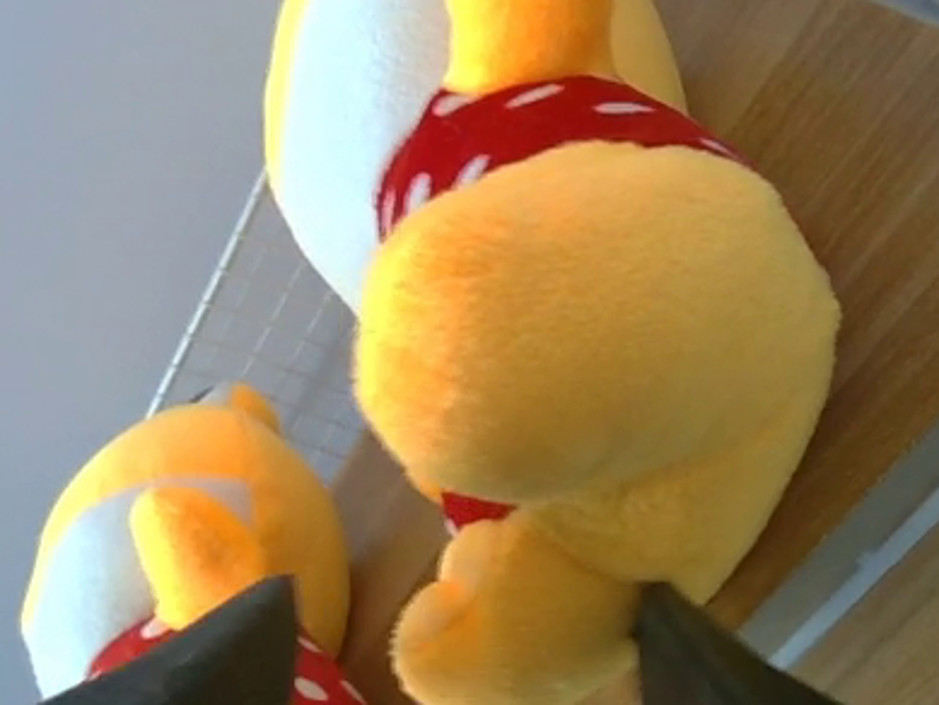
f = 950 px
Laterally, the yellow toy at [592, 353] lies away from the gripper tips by 1.5 cm to the right.
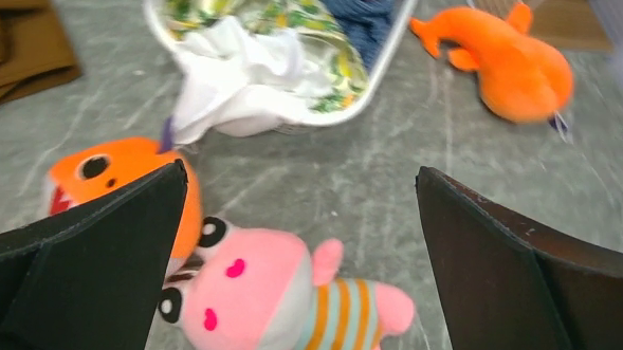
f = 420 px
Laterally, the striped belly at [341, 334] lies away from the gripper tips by 2.5 cm to the right.
